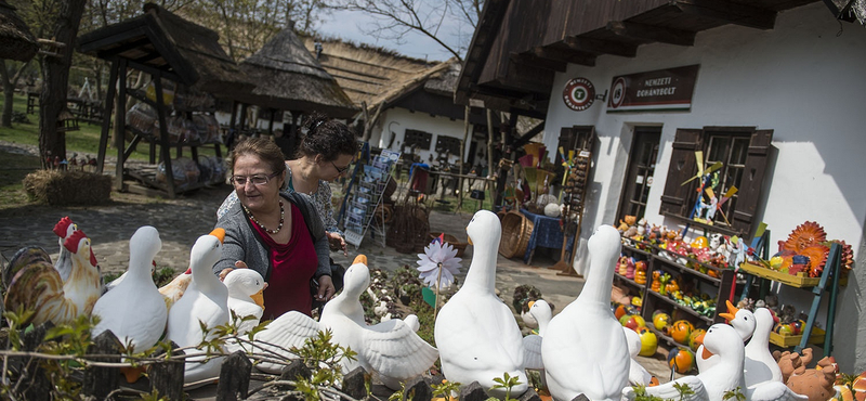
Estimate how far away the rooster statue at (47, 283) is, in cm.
135.4
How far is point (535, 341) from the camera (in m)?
1.843
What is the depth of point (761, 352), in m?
2.025
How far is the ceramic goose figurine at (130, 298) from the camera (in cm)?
133.1
